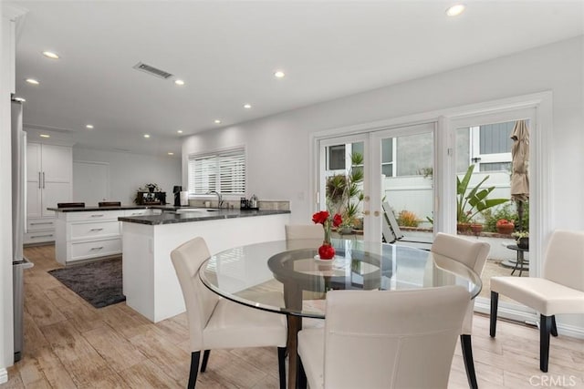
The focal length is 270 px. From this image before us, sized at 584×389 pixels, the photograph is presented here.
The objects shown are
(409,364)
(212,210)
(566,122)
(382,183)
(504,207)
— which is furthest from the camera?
(212,210)

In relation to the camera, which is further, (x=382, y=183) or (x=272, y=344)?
(x=382, y=183)

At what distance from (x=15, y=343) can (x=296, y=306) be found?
2.16m

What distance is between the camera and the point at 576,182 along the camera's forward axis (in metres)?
2.18

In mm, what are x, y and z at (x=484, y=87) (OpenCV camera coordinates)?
(1861, -1030, 2572)

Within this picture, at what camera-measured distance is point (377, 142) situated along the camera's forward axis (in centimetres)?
331

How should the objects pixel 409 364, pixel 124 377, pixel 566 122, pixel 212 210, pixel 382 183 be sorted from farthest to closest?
pixel 212 210 → pixel 382 183 → pixel 566 122 → pixel 124 377 → pixel 409 364

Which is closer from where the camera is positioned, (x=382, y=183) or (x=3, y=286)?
(x=3, y=286)

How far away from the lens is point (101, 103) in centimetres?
369

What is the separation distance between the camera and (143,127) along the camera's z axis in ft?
16.7

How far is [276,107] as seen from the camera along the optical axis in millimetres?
3951

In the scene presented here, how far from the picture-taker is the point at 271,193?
14.1 feet

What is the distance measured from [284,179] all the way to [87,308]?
2.82 m

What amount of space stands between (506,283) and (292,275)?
182 centimetres

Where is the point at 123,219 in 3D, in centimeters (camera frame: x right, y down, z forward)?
(-172, 25, 273)

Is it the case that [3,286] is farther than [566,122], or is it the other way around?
[566,122]

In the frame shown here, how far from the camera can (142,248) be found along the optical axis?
8.65 feet

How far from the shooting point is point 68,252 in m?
4.32

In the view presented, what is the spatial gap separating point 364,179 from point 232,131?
8.91 ft

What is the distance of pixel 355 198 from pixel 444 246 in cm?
157

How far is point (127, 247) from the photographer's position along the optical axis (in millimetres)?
2857

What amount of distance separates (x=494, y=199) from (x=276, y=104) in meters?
2.84

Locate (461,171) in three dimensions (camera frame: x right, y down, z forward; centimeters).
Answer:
(179, -24, 283)
